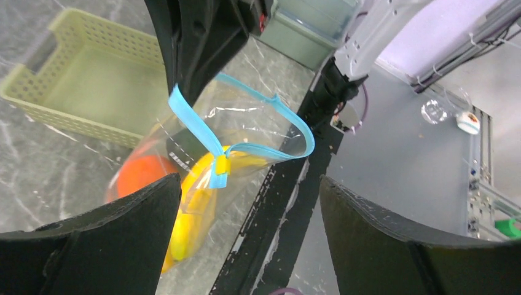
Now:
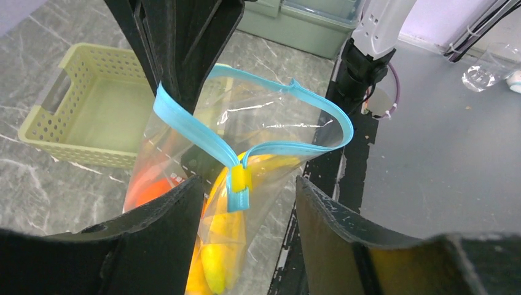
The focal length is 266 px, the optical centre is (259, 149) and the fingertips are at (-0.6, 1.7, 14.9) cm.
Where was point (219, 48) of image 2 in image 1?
[223, 64]
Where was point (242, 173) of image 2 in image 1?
[224, 161]
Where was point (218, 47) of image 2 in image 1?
[222, 63]
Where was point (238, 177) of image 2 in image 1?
[221, 163]
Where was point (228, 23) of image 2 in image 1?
[233, 47]
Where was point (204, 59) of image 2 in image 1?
[210, 70]
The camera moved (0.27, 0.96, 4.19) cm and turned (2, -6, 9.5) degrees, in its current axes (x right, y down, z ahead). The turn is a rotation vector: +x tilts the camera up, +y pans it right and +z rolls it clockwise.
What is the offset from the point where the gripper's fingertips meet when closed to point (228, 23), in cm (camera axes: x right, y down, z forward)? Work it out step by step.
Same point in image 1: (233, 47)
Lens distortion: small
Without the rotation = (233, 47) rotated by (-2, 6, -9.5) degrees = (246, 61)
Shift in y = 61 − 23 = 38 px
Pixels from centre = 61 − 149 = -88 px
Depth = (focal length × move down − pixels from centre × move ahead) / shift = (266 × 0.96 − (-88) × 4.19) / 38 = (255.36 − (-368.72)) / 38 = 624.08 / 38 = 16.4 cm
Right of the camera = (x − centre x) × depth / focal length = (228 − 259) × 16.4 / 266 = -1.9 cm
Down from the camera = (y − centre y) × depth / focal length = (23 − 149) × 16.4 / 266 = -7.8 cm
From the fingertips = (right, down, depth) − fingertips = (-1.9, -7.8, 16.4) − (-0.6, 1.7, 14.9) = (-1.3, -9.5, 1.5) cm
Between the fingers? no
